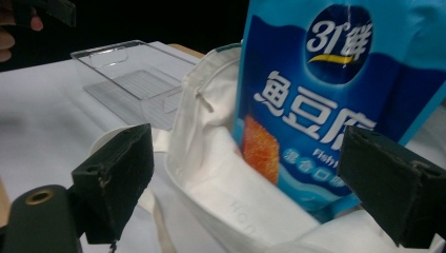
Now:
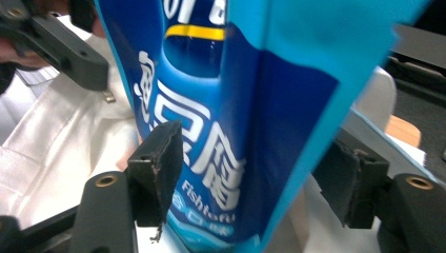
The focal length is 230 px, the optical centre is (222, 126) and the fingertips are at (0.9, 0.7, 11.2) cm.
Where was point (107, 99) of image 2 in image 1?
[207, 110]
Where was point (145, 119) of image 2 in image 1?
[275, 114]
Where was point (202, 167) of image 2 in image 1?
[331, 137]
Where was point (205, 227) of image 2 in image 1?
[327, 181]
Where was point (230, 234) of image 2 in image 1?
[343, 185]
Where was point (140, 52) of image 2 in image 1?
[272, 71]
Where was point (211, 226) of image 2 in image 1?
[334, 178]
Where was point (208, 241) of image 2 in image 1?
[321, 198]
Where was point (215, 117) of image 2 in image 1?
[345, 106]
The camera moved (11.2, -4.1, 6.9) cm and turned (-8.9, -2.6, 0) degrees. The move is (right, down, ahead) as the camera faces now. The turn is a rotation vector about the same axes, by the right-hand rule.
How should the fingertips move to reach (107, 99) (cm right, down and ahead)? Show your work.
In image 1: (207, 110)
Lens distortion: small
With the camera's turn undone = (207, 110) rotated by (8.9, 2.6, 0) degrees = (217, 73)
Disparity in x = 217 - 107 = 110 px
Pixels from centre = 217 - 222 = -5 px
Depth = (focal length × move right - pixels from centre × move ahead) / disparity = (230 × 11.2 - (-5) × 6.9) / 110 = (2576 - (-34.5)) / 110 = 2610.5 / 110 = 23.7 cm
Right of the camera = (x - centre x) × depth / focal length = (107 - 222) × 23.7 / 230 = -11.8 cm
Down from the camera = (y - centre y) × depth / focal length = (99 - 126) × 23.7 / 230 = -2.8 cm
From the fingertips = (right, down, depth) - fingertips = (-11.8, -2.8, 23.7) - (0.9, 0.7, 11.2) = (-12.7, -3.5, 12.5) cm
Between the fingers? no
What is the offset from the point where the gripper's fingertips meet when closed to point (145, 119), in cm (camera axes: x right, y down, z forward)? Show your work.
In image 1: (275, 114)
Lens distortion: small
With the camera's turn undone = (275, 114) rotated by (8.9, 2.6, 0) degrees = (287, 77)
Disparity in x = 287 - 145 = 142 px
Pixels from centre = 287 - 222 = 65 px
Depth = (focal length × move right - pixels from centre × move ahead) / disparity = (230 × 11.2 - 65 × 6.9) / 142 = (2576 - 448.5) / 142 = 2127.5 / 142 = 15.0 cm
Right of the camera = (x - centre x) × depth / focal length = (145 - 222) × 15.0 / 230 = -5.0 cm
Down from the camera = (y - centre y) × depth / focal length = (119 - 126) × 15.0 / 230 = -0.5 cm
From the fingertips = (right, down, depth) - fingertips = (-5.0, -0.5, 15.0) - (0.9, 0.7, 11.2) = (-5.9, -1.2, 3.8) cm
Between the fingers? no
